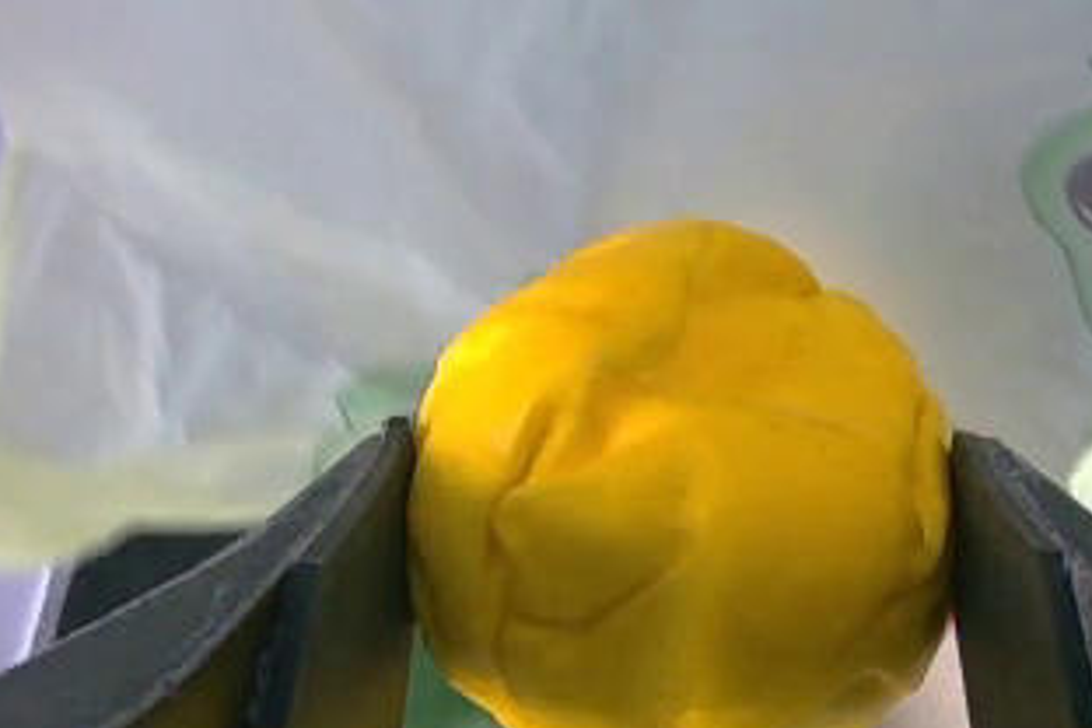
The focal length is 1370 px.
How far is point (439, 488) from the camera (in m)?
0.130
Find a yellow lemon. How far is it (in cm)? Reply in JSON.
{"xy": [680, 523], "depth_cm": 12.5}
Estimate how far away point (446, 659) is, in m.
0.131
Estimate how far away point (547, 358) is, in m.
0.132
